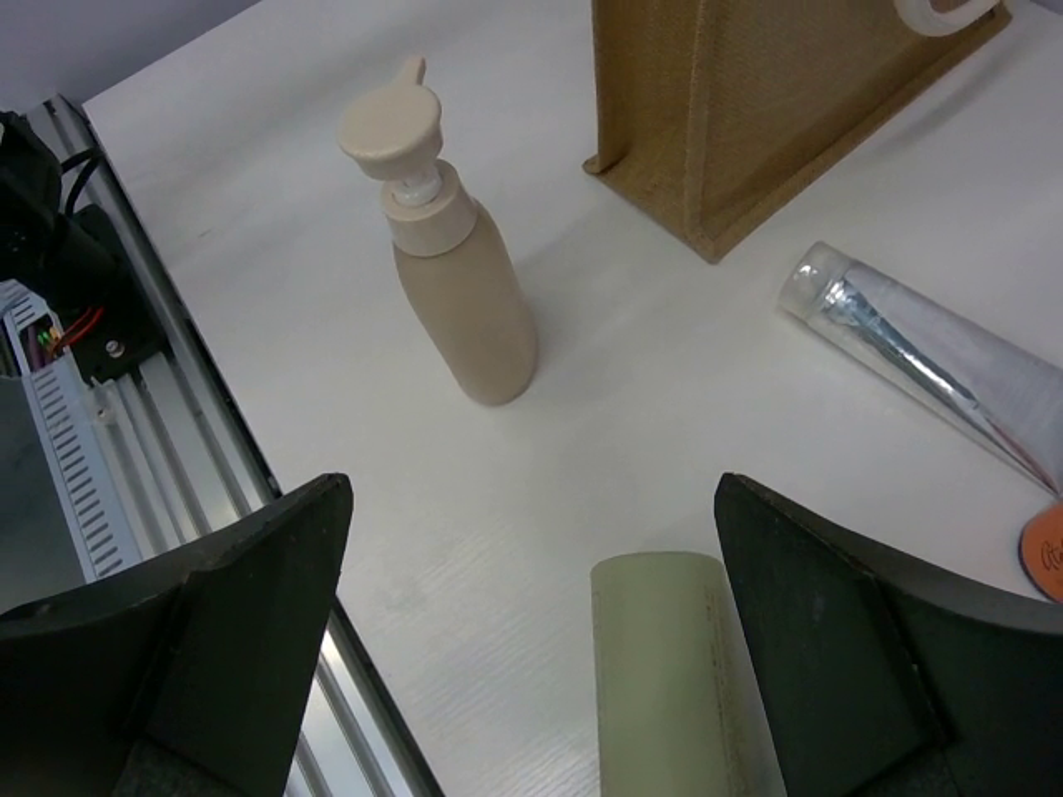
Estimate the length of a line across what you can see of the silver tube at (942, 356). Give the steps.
Physical size ~ 5.5 cm
Endpoints: (915, 398), (967, 321)
Apparent size = sqrt((967 - 915)**2 + (398 - 321)**2) = 93 px
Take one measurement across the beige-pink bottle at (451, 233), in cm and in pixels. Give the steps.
Physical size ~ 5.3 cm
Endpoints: (395, 258), (488, 217)
Apparent size = sqrt((488 - 395)**2 + (258 - 217)**2) = 102 px
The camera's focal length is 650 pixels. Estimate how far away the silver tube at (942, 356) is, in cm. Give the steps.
Depth = focal length * physical size / apparent size = 650 * 5.5 / 93 = 38.4 cm
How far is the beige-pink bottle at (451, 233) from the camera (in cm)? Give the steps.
Depth = focal length * physical size / apparent size = 650 * 5.3 / 102 = 33.8 cm
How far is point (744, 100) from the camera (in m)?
0.369
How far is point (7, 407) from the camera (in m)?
0.522
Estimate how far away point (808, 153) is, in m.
0.458
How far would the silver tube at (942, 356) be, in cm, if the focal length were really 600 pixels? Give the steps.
Depth = focal length * physical size / apparent size = 600 * 5.5 / 93 = 35.5 cm
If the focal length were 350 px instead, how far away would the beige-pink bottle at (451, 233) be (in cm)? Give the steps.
Depth = focal length * physical size / apparent size = 350 * 5.3 / 102 = 18.2 cm
